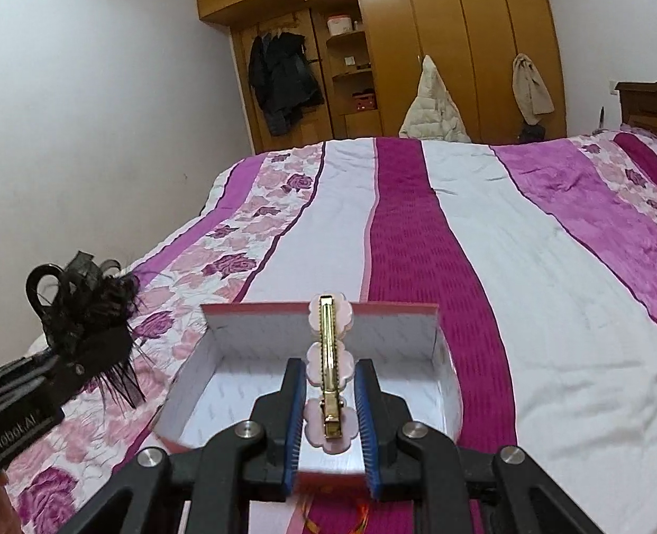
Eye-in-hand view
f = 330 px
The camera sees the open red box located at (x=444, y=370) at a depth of 11.9 inches.
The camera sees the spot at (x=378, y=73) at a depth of 85.5 inches.
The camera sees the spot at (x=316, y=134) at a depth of 117.6 inches.
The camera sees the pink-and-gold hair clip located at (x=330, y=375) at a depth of 4.4 inches.
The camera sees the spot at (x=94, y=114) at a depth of 54.6 inches.
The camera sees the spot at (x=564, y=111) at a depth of 74.8 inches.
